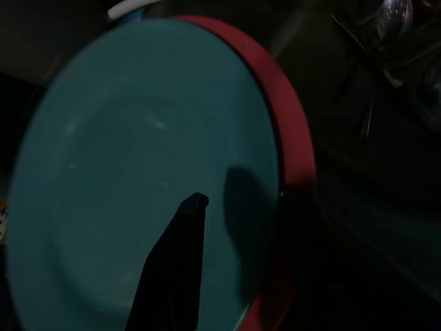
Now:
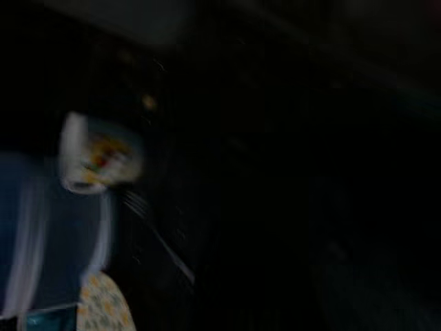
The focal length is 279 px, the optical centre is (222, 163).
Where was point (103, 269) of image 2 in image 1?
out of view
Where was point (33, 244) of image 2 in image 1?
out of view
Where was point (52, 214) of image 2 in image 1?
out of view
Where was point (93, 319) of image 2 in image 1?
out of view
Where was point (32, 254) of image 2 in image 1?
out of view
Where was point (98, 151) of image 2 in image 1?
out of view
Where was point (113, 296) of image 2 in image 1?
out of view
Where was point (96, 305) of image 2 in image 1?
out of view
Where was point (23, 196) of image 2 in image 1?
out of view
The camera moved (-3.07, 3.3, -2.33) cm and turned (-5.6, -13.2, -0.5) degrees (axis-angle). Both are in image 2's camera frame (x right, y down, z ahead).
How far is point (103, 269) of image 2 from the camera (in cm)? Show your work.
Same point in image 1: out of view, so can't triangulate
Estimated depth ≈ 39.8 cm
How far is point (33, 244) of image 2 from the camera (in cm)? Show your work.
Same point in image 1: out of view, so can't triangulate
Estimated depth ≈ 33.9 cm
